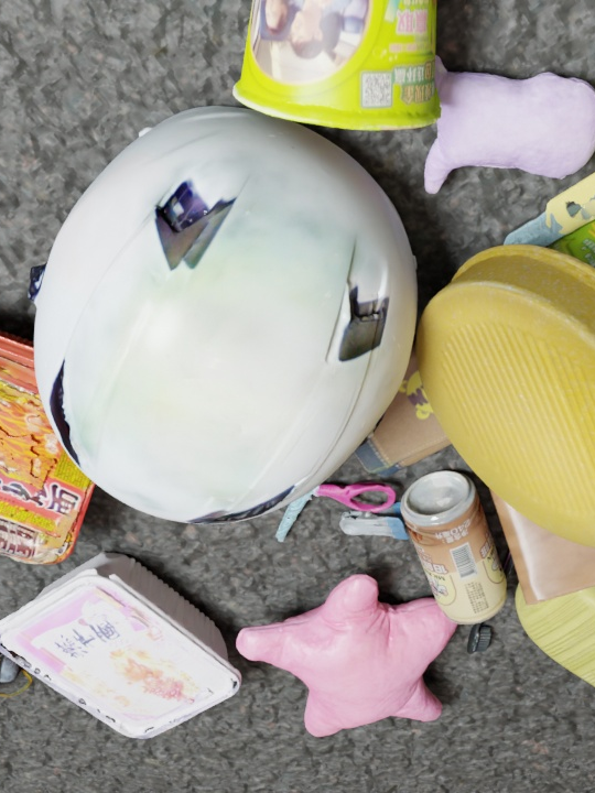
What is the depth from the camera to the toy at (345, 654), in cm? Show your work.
Edges: (236, 636), (452, 635)
True size parallel to the image plane ≈ 18.0 cm
Apparent size = √((452 - 236)² + (636 - 635)²) = 216 px
Focal length ≈ 1010 px
Depth = focal length · true size / apparent size = 1010 · 18.0 / 216 = 84.2 cm
